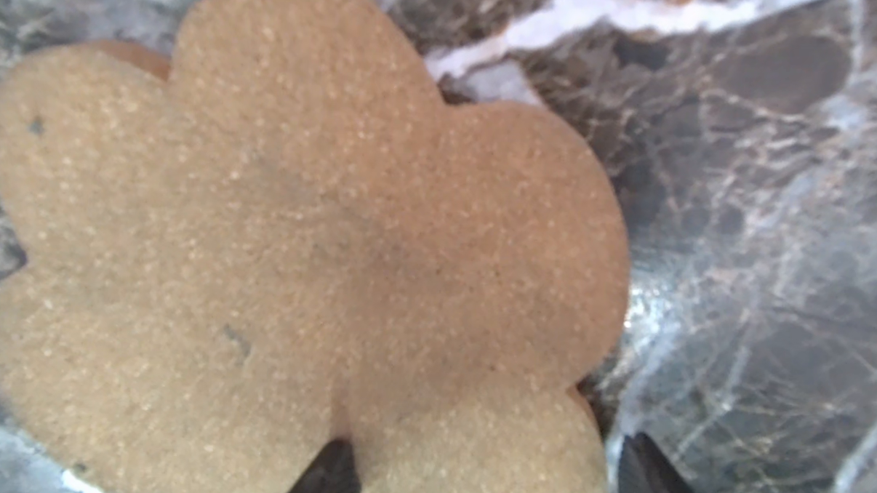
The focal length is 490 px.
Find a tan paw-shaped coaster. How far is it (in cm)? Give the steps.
Position in the image: (321, 257)
Endpoints: (9, 277), (626, 297)
Size in pixels = sqrt((626 - 9)**2 + (297 - 277)**2) = 617 px
Physical size ~ 10.6 cm
Distance = focal length * physical size / size in pixels = 490 * 10.6 / 617 = 8.4 cm
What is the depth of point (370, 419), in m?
0.09
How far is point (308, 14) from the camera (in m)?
0.07
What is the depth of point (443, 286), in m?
0.09
